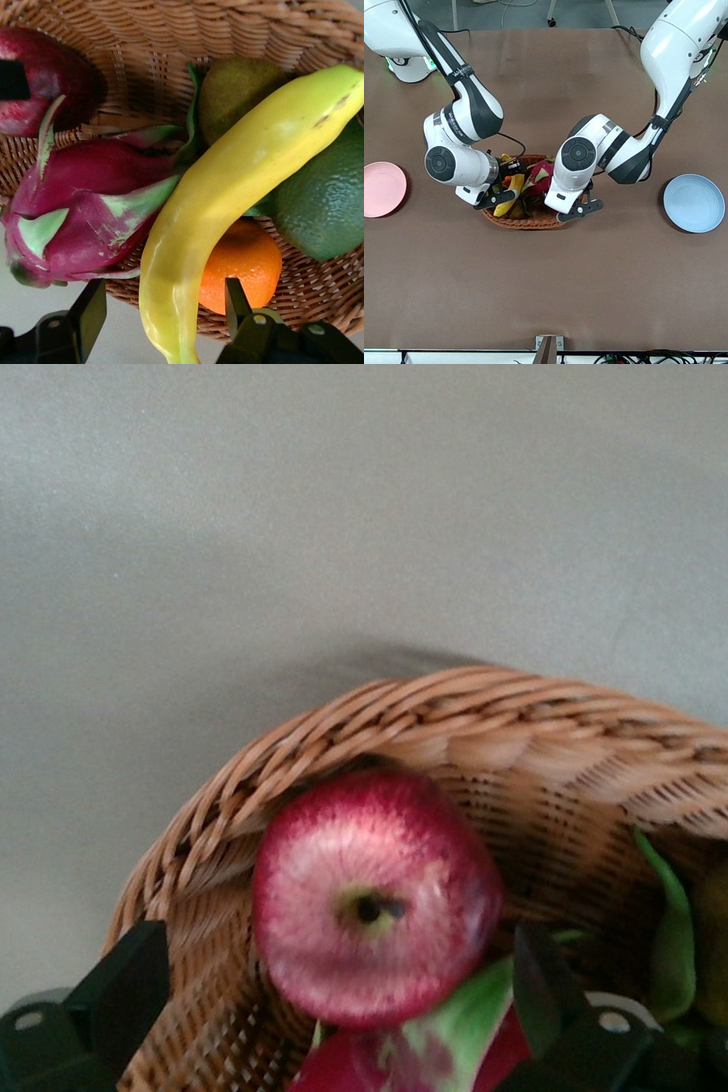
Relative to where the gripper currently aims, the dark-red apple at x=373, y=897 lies 9 mm to the right and 21 mm up.
